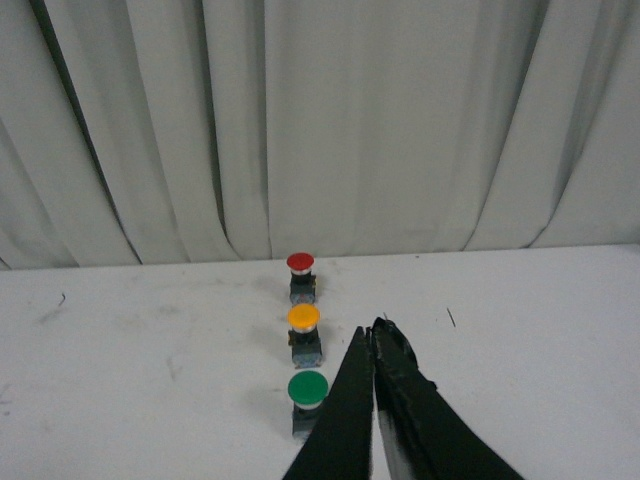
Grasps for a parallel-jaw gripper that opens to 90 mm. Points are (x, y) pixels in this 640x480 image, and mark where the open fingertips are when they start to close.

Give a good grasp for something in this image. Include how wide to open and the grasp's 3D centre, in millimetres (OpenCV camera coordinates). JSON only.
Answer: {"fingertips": [[280, 334], [328, 332]], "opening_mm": 58, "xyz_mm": [-20, 106, 476]}

